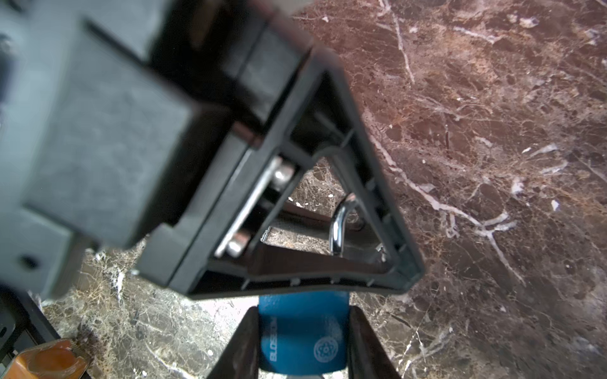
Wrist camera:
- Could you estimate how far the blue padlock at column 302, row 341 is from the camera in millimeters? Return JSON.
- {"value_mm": 73}
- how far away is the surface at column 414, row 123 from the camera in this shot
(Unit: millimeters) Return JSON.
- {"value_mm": 217}
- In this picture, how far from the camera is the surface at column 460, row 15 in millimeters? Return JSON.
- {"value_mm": 231}
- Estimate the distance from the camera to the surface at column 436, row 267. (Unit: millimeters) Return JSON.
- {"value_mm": 189}
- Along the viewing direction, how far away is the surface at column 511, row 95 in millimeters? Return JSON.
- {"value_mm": 208}
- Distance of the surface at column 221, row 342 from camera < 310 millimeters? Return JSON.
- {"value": true}
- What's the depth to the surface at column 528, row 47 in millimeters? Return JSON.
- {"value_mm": 214}
